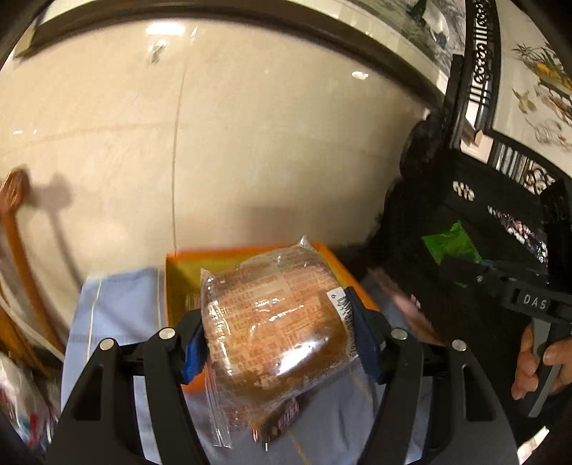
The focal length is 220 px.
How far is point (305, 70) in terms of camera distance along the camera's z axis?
31.9 centimetres

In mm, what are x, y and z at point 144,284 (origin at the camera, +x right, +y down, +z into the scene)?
(-299, 106, 398)

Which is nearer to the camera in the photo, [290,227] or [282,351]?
[282,351]

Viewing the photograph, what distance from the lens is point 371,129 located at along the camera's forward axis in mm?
434

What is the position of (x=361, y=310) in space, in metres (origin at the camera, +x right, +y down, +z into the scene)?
(0.036, 0.034, 0.092)

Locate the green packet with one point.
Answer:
(450, 243)

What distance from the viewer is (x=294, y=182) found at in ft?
1.474

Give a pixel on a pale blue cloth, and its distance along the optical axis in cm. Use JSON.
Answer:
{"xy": [118, 315], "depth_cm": 32.3}

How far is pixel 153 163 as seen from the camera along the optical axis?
325mm

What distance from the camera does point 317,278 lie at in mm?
106

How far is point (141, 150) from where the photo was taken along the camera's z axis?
30.3cm

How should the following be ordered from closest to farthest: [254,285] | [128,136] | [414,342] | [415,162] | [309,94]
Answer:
[414,342] < [254,285] < [128,136] < [309,94] < [415,162]

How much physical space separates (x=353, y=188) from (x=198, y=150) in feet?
1.189

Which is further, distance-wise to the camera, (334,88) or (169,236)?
(169,236)

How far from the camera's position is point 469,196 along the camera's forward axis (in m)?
0.368

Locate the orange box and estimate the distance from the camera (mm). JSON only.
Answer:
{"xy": [179, 283], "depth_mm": 372}

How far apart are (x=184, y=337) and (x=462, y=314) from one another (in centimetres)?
56.4

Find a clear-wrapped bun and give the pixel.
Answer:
(275,318)

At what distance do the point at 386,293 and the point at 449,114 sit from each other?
20.11 inches

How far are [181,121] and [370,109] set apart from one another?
390 millimetres

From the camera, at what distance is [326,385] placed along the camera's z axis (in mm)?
318
